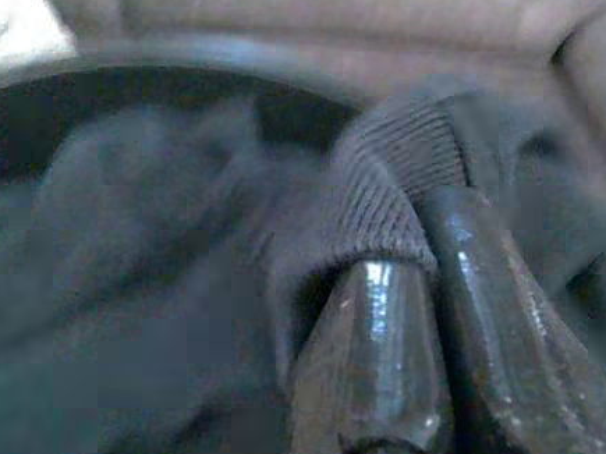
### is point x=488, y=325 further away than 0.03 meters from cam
yes

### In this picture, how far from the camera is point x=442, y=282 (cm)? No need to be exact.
7 centimeters

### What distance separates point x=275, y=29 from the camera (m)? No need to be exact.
0.85 meters

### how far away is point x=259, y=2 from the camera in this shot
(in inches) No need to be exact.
33 inches

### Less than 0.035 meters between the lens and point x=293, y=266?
no

